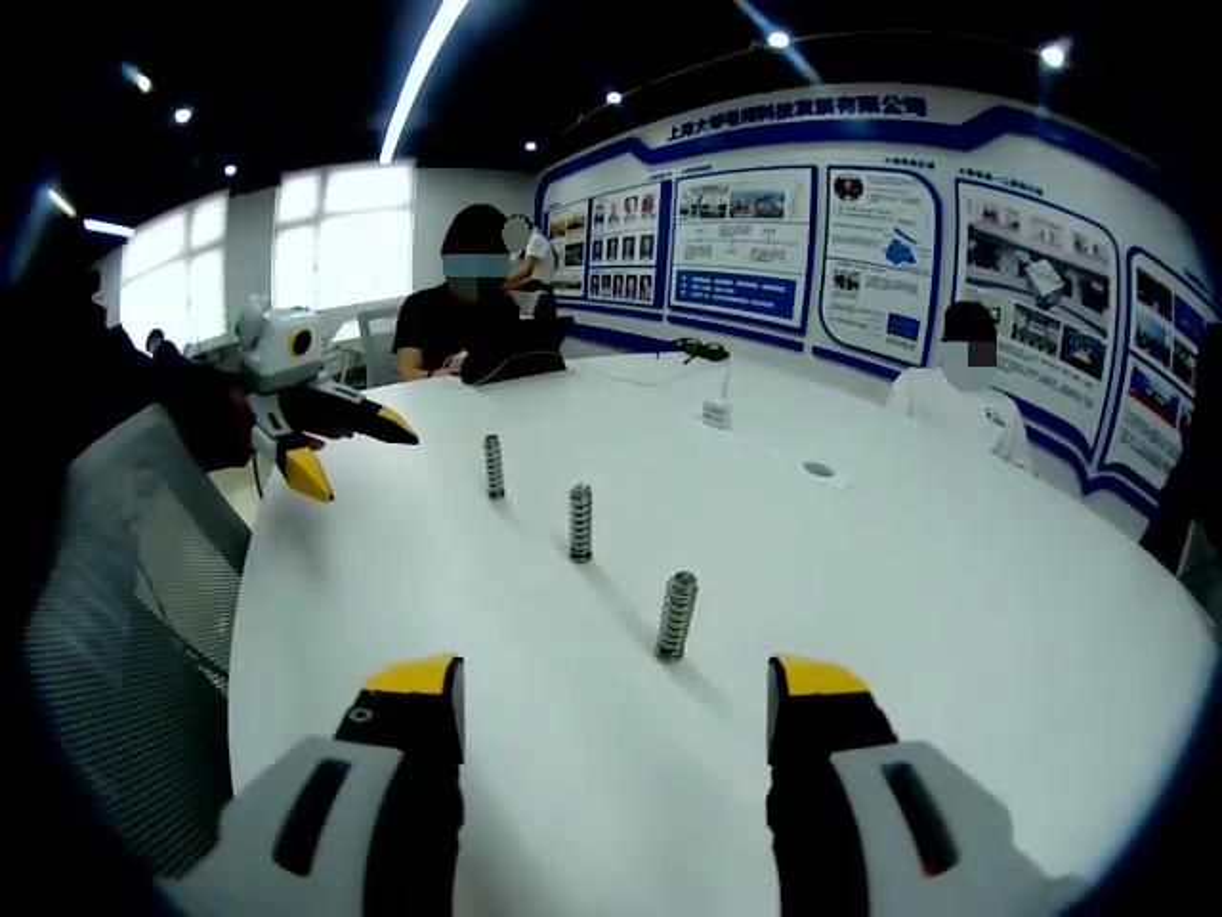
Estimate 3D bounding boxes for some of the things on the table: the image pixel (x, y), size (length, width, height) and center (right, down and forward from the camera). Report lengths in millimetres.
- metal spring: [680, 597], [15, 8, 56], [33, 84, 192] mm

